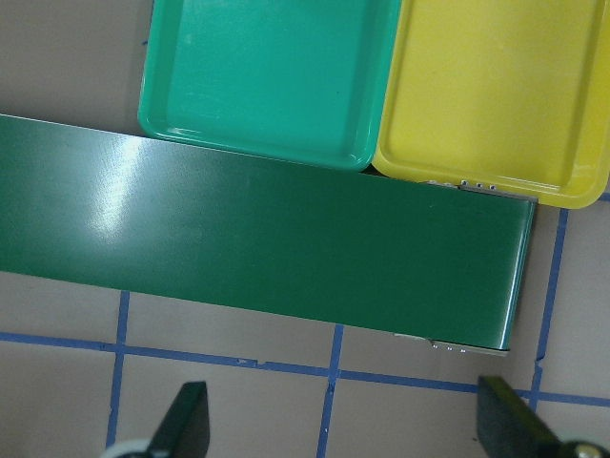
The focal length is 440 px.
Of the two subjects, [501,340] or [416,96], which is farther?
[416,96]

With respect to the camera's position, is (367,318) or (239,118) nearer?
(367,318)

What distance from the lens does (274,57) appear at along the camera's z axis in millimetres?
483

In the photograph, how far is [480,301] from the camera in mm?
436

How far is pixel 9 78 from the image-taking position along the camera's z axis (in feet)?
1.57

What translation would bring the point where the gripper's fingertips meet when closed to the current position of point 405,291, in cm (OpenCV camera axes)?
(8.5, 0.3, 27.4)

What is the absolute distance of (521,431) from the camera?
11.4cm

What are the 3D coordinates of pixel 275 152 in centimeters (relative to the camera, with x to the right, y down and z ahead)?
(-3.3, -8.1, 46.9)

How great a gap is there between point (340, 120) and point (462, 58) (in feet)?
0.49

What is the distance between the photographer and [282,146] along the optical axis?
487mm

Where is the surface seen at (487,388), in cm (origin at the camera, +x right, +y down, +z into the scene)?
(5.5, 4.9, 13.6)

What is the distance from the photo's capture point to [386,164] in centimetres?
46.6

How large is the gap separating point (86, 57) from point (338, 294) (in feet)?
1.22

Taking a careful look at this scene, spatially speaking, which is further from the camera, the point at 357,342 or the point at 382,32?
the point at 357,342

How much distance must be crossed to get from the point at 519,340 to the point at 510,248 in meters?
0.14

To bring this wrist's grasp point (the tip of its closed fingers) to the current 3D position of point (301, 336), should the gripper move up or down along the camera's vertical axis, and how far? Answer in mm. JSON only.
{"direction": "down", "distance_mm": 65}

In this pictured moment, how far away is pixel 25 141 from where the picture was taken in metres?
0.42

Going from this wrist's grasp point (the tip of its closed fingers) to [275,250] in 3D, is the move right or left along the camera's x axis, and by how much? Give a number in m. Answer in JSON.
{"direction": "left", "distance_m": 0.042}

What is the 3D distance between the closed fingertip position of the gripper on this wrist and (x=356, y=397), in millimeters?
381

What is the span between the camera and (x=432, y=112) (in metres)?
0.49

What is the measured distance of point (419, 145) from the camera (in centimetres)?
49.3

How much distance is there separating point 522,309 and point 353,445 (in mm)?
251

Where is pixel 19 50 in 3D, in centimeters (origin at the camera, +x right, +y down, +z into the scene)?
(-31.2, -19.4, 47.7)

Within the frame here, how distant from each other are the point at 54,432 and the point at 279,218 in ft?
1.22

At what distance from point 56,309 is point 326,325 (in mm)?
305
